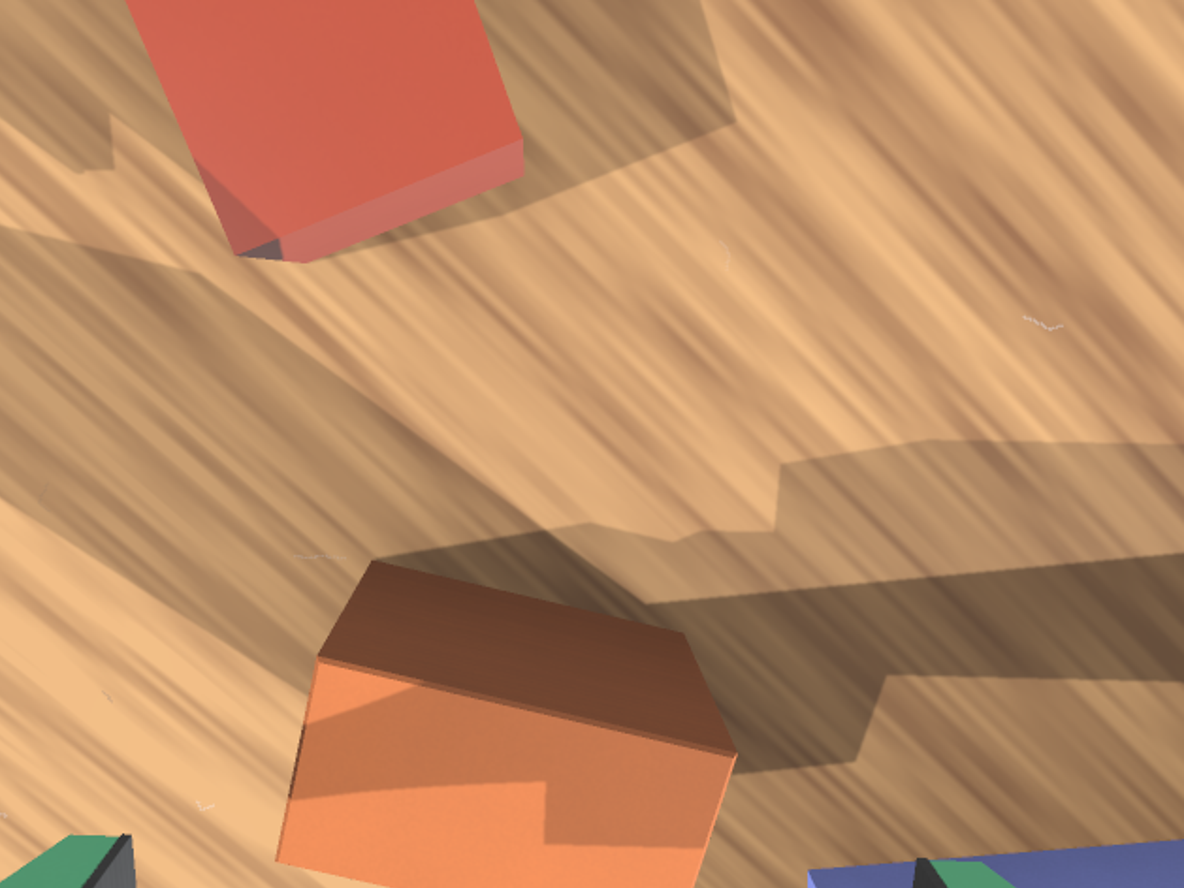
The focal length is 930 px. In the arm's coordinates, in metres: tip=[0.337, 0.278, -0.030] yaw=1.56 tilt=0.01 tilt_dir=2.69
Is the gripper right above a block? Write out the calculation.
Block: pixel (509, 757)
Spot straight below the gripper: (520, 795)
Error right in the image ~ -0.002 m
Error up in the image ~ 0.006 m
Image right, in the arm's axes = (cos(yaw), sin(yaw)) = (cos(1.56), sin(1.56)) = (0.011, 1.000)
Image up, in the arm's axes = (-sin(yaw), cos(yaw)) = (-1.000, 0.011)
Move = error right * image right + error up * image up = -0.002 * (0.011, 1.000) + 0.006 * (-1.000, 0.011) = (-0.006, -0.002) m
Target = tip + move = (0.337, 0.278) + (-0.006, -0.002) = (0.331, 0.276) m
Length of the move = sqrt((-0.006)**2 + (-0.002)**2) = 0.006 m
Lined up (within 0.02 m)? 0.006 < 0.02, so yes
